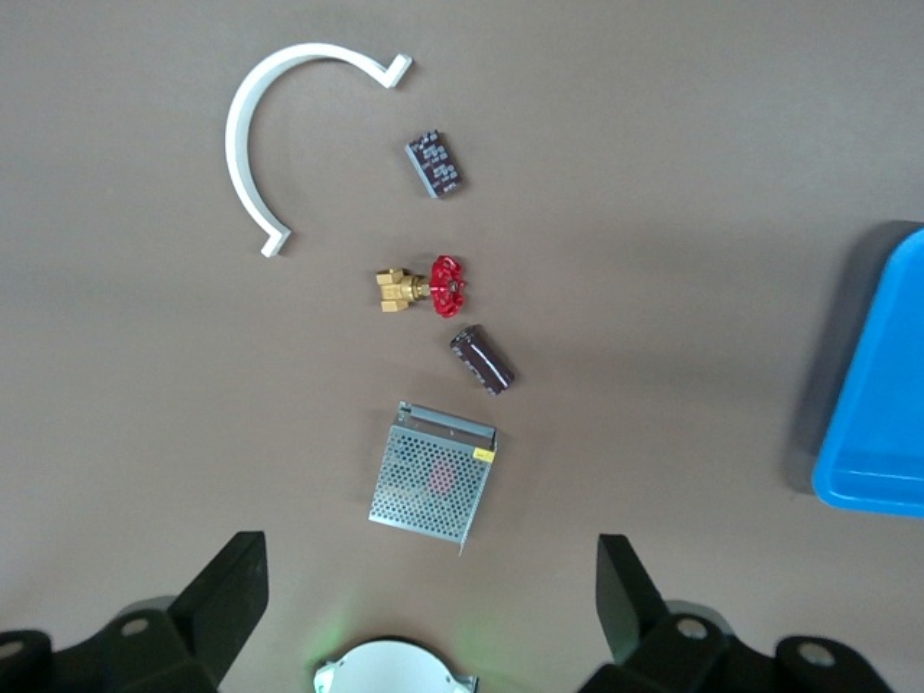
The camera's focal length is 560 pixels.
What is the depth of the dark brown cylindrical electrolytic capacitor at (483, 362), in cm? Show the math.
True span ≈ 6.3 cm
Edges: (463, 331), (501, 390)
Apparent span = √((501 - 463)² + (390 - 331)²) = 70 px
Distance from the camera = focal length × true span / apparent span = 560 × 6.3 / 70 = 50.4 cm
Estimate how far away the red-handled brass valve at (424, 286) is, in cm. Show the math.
True span ≈ 7.2 cm
Edges: (380, 286), (464, 286)
Apparent span = 464 - 380 = 84 px
Distance from the camera = focal length × true span / apparent span = 560 × 7.2 / 84 = 48.0 cm
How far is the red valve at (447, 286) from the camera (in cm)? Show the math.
True span ≈ 5.1 cm
Edges: (447, 256), (447, 316)
Apparent span = 316 - 256 = 60 px
Distance from the camera = focal length × true span / apparent span = 560 × 5.1 / 60 = 47.6 cm
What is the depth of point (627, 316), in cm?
50.2
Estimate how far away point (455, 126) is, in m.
0.456
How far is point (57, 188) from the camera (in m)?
0.495
